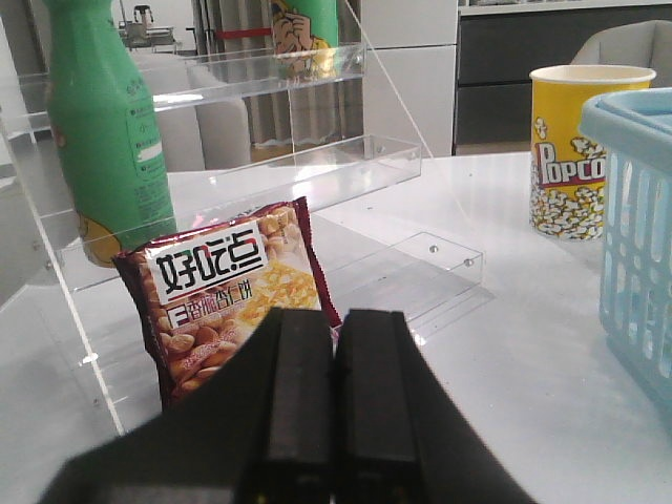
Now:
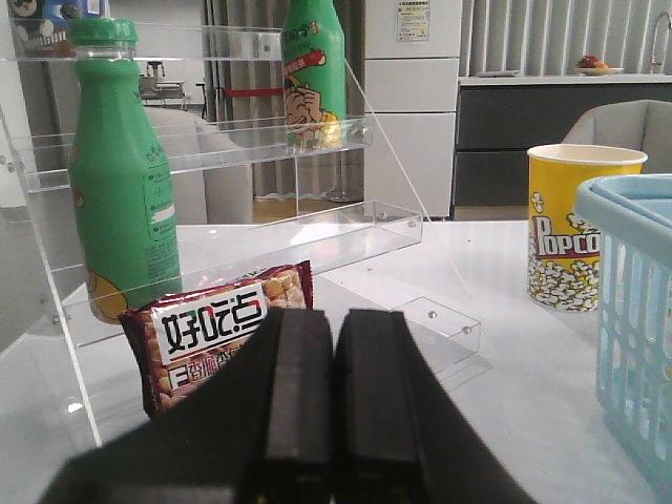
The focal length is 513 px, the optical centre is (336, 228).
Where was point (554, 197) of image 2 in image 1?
[558, 122]
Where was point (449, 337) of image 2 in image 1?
[451, 270]
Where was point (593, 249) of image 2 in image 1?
[598, 174]
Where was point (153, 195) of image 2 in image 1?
[137, 132]
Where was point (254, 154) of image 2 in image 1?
[245, 88]
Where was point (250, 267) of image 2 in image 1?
[245, 205]
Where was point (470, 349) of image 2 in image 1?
[472, 280]
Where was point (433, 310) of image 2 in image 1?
[434, 244]
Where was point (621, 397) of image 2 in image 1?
[625, 320]
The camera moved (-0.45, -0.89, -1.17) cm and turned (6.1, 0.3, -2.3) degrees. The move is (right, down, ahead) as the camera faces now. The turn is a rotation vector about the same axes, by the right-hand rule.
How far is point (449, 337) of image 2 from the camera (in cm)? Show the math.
In image 1: (451, 270)
Lens distortion: small
With the camera's turn undone = (451, 270) rotated by (-6.1, -0.3, 2.3) degrees = (447, 330)
Shift in y = 330 − 337 = -7 px, too small to triangulate
Depth by eye ≈ 52.4 cm
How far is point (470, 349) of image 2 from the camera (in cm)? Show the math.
In image 1: (472, 280)
Lens distortion: small
With the camera's turn undone = (472, 280) rotated by (-6.1, -0.3, 2.3) degrees = (468, 341)
Shift in y = 341 − 349 = -8 px, too small to triangulate
Depth by eye ≈ 50.4 cm
